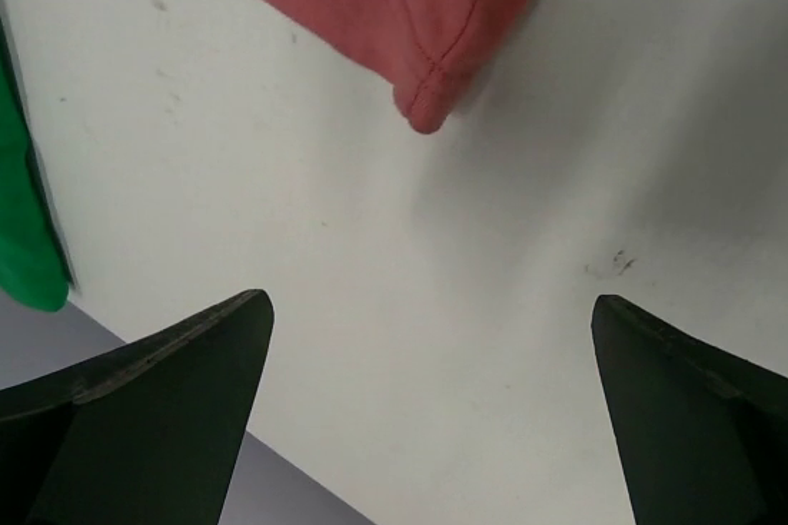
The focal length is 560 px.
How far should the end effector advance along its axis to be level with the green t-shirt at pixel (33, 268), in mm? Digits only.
121
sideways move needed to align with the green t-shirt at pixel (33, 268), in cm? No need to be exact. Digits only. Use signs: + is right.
-25
